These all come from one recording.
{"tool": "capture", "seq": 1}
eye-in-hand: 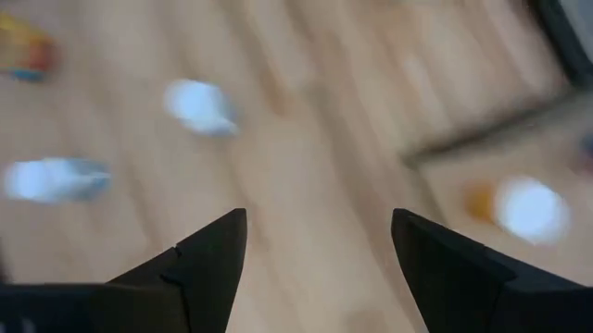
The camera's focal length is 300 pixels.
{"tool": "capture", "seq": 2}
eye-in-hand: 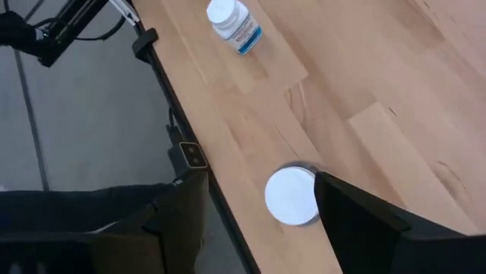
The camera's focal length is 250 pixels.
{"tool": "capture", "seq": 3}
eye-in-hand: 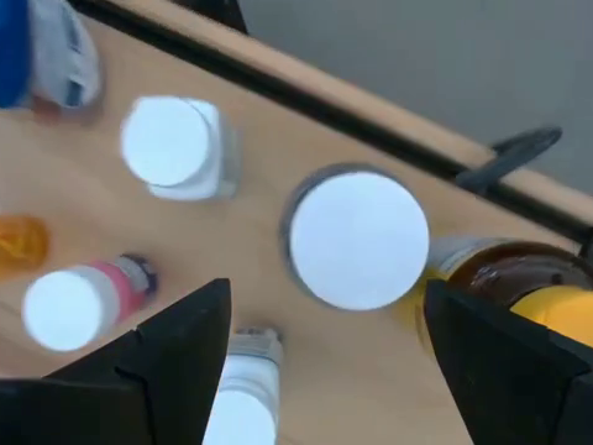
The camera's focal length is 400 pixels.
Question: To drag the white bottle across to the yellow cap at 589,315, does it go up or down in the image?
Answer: Down.

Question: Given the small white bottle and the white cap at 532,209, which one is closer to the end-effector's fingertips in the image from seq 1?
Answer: The white cap.

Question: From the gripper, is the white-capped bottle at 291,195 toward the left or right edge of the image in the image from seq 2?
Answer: Right.

